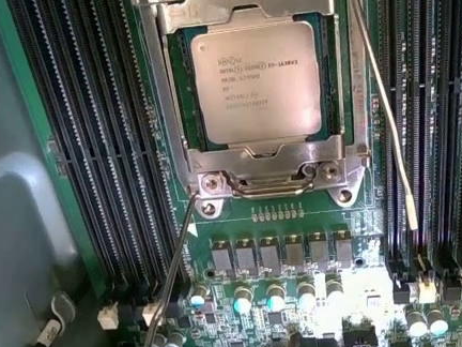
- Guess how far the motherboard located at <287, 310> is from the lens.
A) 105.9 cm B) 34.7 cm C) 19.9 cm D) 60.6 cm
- C
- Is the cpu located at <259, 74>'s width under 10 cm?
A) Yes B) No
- A
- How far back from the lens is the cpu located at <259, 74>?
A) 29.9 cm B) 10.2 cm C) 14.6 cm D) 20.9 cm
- C
